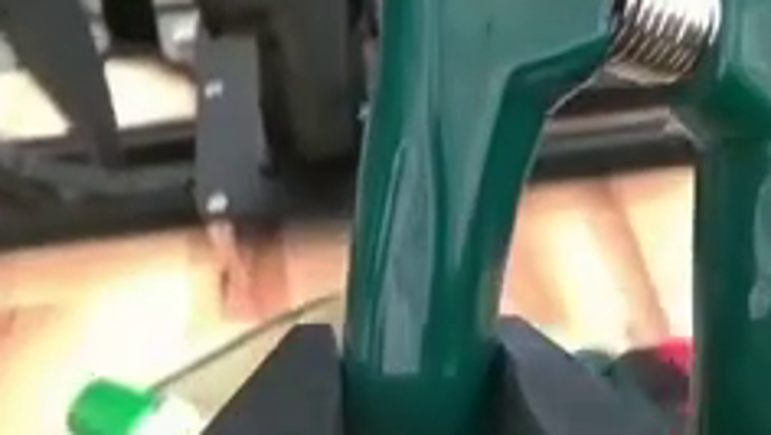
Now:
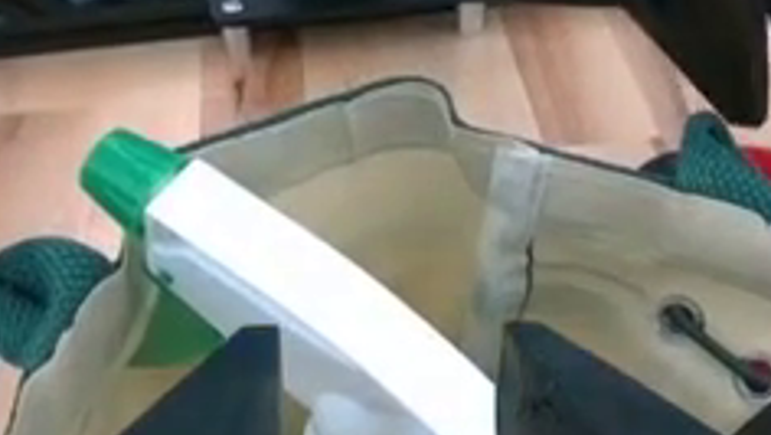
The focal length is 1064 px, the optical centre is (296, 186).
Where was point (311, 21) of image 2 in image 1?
[294, 210]
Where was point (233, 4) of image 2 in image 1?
[218, 201]
